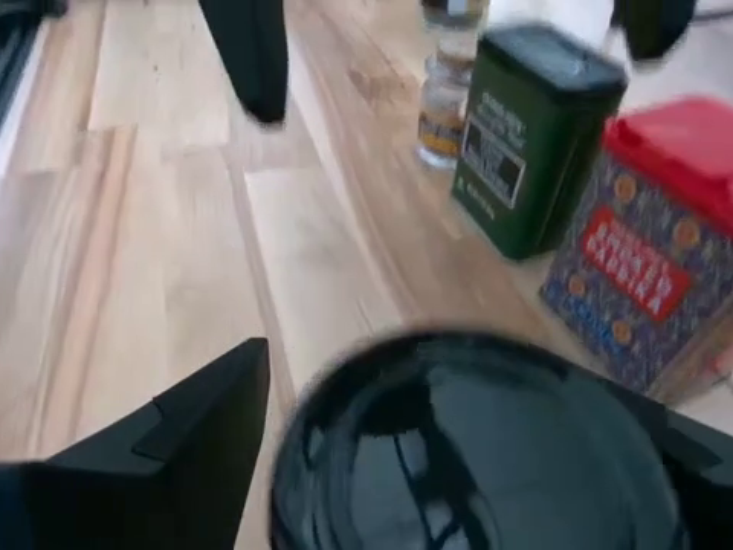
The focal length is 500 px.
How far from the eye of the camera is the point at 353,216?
0.246 metres

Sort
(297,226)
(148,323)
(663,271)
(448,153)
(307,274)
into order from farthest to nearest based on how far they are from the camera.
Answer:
(448,153) > (297,226) > (307,274) > (148,323) > (663,271)

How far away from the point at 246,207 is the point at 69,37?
289 millimetres

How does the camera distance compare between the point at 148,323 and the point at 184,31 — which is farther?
the point at 184,31

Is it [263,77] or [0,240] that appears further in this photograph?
[0,240]

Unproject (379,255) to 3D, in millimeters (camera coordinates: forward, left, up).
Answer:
(227, -6, 9)

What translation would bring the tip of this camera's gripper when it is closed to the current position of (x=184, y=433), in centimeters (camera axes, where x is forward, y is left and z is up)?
(-4.6, 3.0, -0.2)

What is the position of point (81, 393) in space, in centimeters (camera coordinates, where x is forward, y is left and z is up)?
(17.5, 10.4, -4.3)

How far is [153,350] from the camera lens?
0.618 ft

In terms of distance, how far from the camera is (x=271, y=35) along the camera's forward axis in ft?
0.271

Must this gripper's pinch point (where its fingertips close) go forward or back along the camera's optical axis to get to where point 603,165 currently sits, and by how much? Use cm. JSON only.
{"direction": "forward", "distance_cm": 4.6}

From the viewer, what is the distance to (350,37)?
0.399 metres

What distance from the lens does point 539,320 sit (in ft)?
0.663

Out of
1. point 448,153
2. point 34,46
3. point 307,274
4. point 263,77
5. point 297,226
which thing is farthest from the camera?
point 34,46

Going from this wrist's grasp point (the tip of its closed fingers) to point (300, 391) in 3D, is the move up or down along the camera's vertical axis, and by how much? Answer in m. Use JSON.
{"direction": "down", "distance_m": 0.023}

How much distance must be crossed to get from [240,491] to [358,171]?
210 mm

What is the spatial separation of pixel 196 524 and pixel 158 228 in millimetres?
197

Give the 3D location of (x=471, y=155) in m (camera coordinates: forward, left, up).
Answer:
(0.227, -0.047, 0.054)

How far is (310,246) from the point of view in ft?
0.755

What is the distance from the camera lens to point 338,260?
224 millimetres

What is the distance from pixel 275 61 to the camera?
82 mm

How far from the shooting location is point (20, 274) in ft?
0.706

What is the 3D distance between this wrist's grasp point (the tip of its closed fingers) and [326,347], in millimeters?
85

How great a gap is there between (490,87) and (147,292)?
0.166m

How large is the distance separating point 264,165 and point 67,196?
105 millimetres

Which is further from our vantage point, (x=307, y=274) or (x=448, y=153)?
(x=448, y=153)
